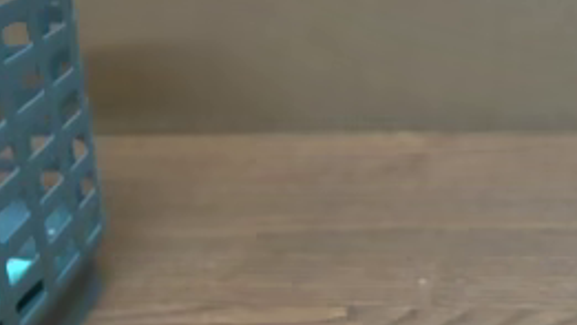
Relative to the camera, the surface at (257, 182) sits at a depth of five hundred sixty-eight millimetres.
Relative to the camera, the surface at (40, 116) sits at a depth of three hundred seventy-five millimetres.
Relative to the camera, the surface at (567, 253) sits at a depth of four hundred twenty millimetres.
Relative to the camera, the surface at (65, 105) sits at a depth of four hundred seventeen millimetres.
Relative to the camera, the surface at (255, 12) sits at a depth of six hundred thirty-one millimetres.
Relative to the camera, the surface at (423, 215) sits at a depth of four hundred eighty-seven millimetres.
